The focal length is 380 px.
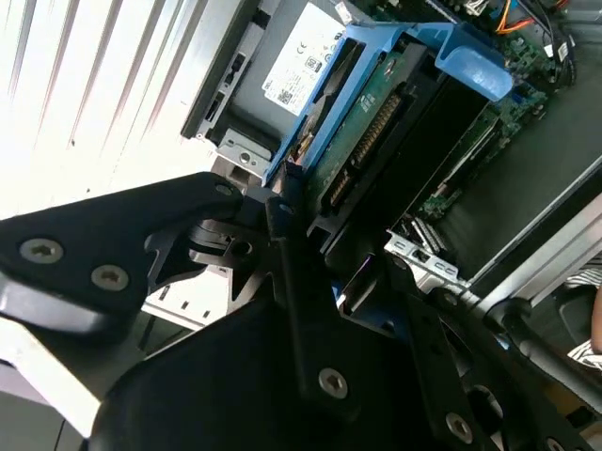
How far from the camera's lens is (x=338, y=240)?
130 mm

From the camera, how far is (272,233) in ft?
0.349

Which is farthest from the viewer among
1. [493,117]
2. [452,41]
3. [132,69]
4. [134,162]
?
[134,162]

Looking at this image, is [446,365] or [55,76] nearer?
[446,365]

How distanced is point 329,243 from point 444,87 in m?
0.061

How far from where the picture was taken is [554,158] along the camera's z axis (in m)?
0.410

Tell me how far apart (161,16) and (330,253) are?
41.3 cm

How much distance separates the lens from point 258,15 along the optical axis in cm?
27.3

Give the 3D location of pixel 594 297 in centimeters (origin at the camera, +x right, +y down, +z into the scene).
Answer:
(56.8, 14.2, 71.0)

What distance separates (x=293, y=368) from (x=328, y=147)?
0.348 ft

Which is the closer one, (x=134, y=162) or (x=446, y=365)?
(x=446, y=365)

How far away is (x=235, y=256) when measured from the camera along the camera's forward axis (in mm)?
112

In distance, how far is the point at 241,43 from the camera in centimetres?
28.2

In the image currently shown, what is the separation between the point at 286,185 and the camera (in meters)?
0.148

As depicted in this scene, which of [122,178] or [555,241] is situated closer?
[122,178]

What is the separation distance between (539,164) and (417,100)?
396 millimetres

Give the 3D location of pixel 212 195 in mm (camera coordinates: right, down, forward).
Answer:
(-24, -8, 105)

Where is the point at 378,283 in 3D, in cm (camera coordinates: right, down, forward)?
(2.5, 1.9, 11.7)

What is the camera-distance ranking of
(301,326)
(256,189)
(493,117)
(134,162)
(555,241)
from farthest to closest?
(555,241)
(134,162)
(493,117)
(256,189)
(301,326)

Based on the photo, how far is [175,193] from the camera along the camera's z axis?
99mm

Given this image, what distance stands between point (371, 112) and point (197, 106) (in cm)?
21.2

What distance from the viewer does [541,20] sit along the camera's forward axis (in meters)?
0.366

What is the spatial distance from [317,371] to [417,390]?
0.023 meters
